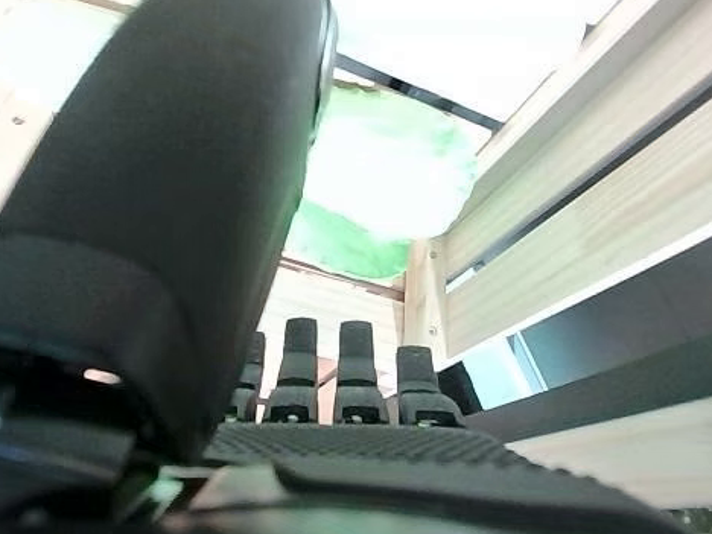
Prompt: For this image, is the camera closer to pixel [43, 492] or not, when compared with pixel [47, 37]? Return JSON.
Response: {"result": true}

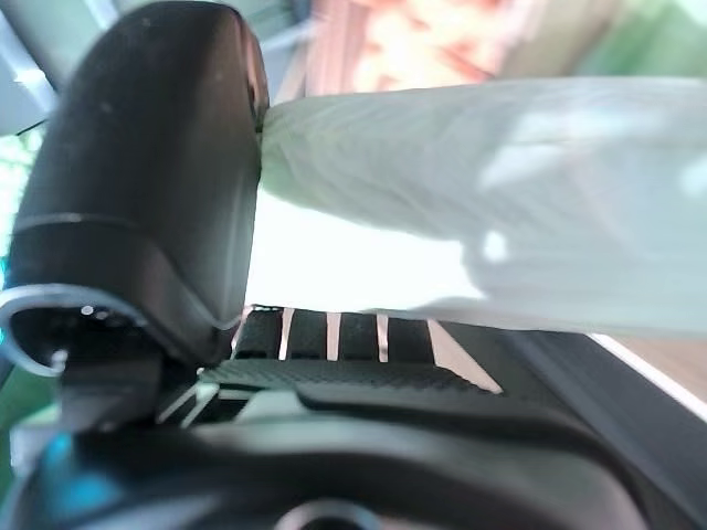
Prompt: For this image, is the camera closer to pixel [75, 412] or not, when compared with pixel [521, 203]? Return JSON.
Response: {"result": true}

